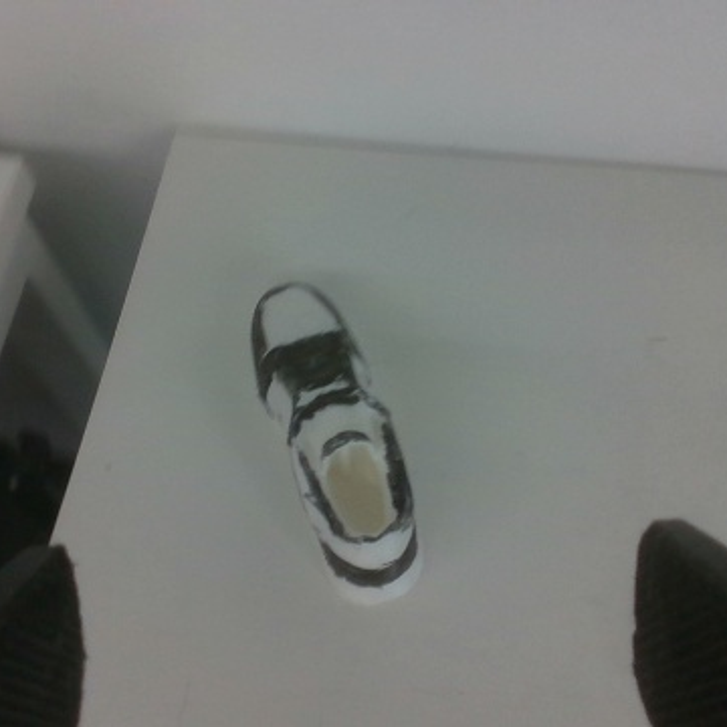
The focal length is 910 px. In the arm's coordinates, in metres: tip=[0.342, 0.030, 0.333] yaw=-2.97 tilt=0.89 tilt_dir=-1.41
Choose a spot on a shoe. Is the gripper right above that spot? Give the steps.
Shoe: pixel (338, 465)
Where the gripper would land: below the image
Gap right in the image ≈ -0.005 m
Gap up in the image ≈ 0.129 m
Image right, in the arm's axes = (cos(yaw), sin(yaw)) = (cos(-2.97), sin(-2.97)) = (-0.985, -0.171)
Image up, in the arm's axes = (-sin(yaw), cos(yaw)) = (0.171, -0.985)
Move = gap right * image right + gap up * image up = -0.005 * (-0.985, -0.171) + 0.129 * (0.171, -0.985) = (0.027, -0.126) m
Target = tip + move = (0.342, 0.030) + (0.027, -0.126) = (0.369, -0.096) m
Distance to move = sqrt(0.027^2 + (-0.126)^2) = 0.129 m
Lined up (within 0.02 m)? 0.129 >= 0.02, so no
